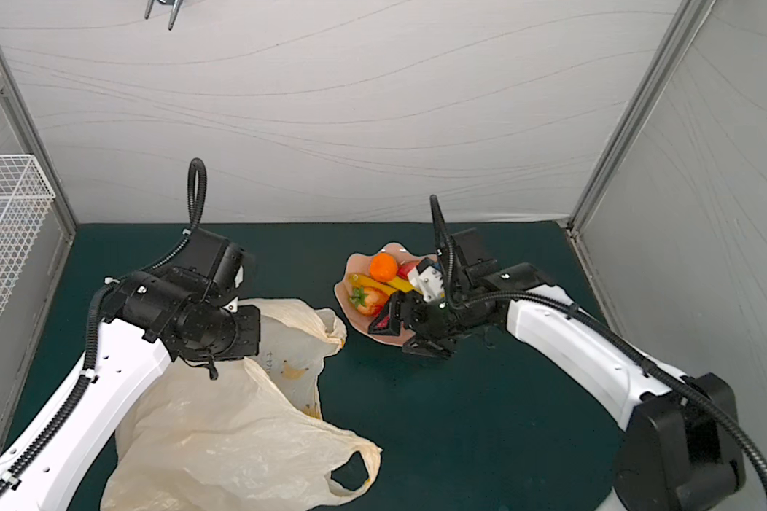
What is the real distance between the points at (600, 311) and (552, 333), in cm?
63.6
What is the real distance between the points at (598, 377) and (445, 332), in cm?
24.8
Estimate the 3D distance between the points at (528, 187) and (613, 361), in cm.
76.2
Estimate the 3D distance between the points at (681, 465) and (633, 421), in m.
0.05
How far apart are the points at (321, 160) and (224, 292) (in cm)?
62.0
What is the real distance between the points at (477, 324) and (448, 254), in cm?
10.2
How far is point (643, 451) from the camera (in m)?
0.47
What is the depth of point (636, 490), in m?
0.49
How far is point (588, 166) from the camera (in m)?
1.17
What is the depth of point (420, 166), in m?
1.18
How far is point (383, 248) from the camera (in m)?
1.12
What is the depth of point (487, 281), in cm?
64.3
